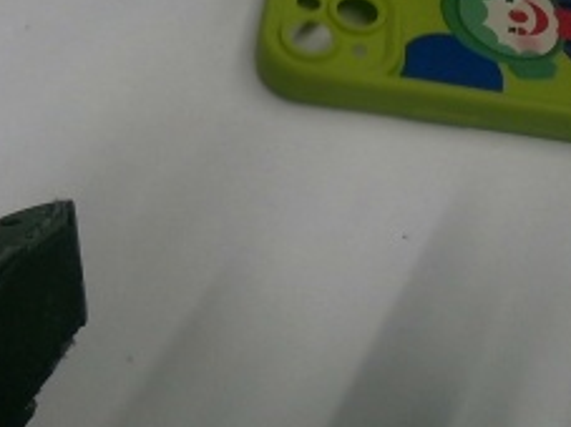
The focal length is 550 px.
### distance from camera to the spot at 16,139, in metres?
The depth is 0.143 metres.

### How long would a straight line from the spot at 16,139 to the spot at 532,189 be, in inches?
Somewhere around 5.5 inches.

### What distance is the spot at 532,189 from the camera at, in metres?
Close to 0.149 metres.

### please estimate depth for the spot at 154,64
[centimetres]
That's 15.7 centimetres.

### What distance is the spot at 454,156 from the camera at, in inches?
Close to 6.0 inches.

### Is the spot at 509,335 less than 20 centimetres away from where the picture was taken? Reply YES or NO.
YES.

